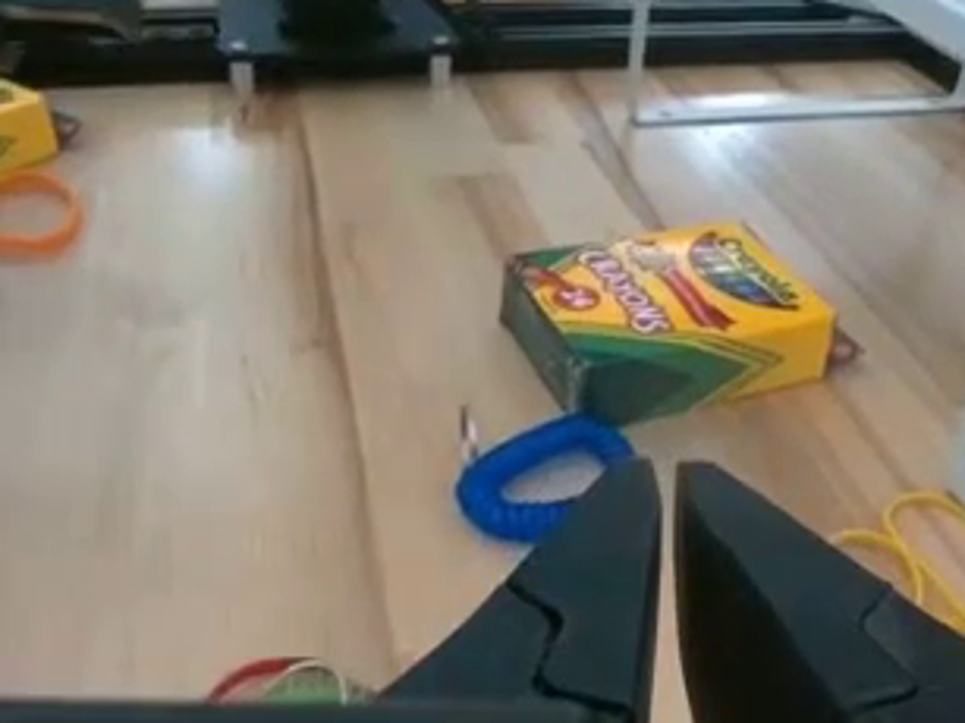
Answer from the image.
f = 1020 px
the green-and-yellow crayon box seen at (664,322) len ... 11 centimeters.
